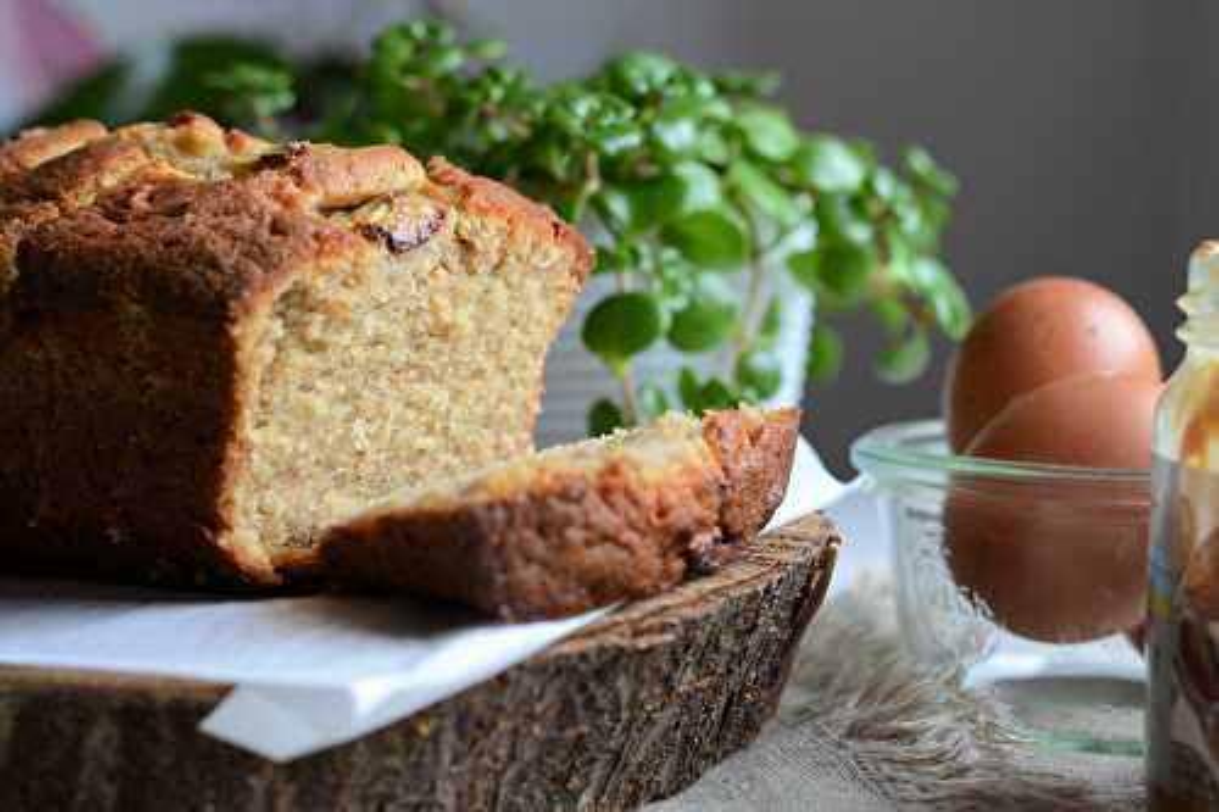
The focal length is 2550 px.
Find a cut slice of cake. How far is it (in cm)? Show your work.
Pixel: (576, 518)
Edges: (327, 576), (791, 464)
Span in the image = √((791 − 327)² + (576 − 464)²) = 477 px
Real span ≈ 8.9 cm
Depth = focal length × real span / span in the image = 2550 × 8.9 / 477 = 47.6 cm
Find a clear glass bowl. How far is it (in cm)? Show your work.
Pixel: (1020, 576)
Edges: (881, 427), (1139, 740)
Span in the image = √((1139 − 881)² + (740 − 427)²) = 406 px
Real span ≈ 9.1 cm
Depth = focal length × real span / span in the image = 2550 × 9.1 / 406 = 57.2 cm
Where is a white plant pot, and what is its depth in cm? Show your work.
Pixel: (654, 364)
Edges: (547, 386), (810, 327)
Span in the image = √((810 − 547)² + (386 − 327)²) = 270 px
Real span ≈ 7.1 cm
Depth = focal length × real span / span in the image = 2550 × 7.1 / 270 = 67.1 cm
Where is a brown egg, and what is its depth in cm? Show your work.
Pixel: (1059, 520)
Edges: (1030, 637), (1091, 376)
Span in the image = √((1091 − 1030)² + (637 − 376)²) = 268 px
Real span ≈ 5.9 cm
Depth = focal length × real span / span in the image = 2550 × 5.9 / 268 = 56.1 cm
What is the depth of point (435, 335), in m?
0.54
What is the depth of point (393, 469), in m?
0.54
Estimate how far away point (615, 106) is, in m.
0.63
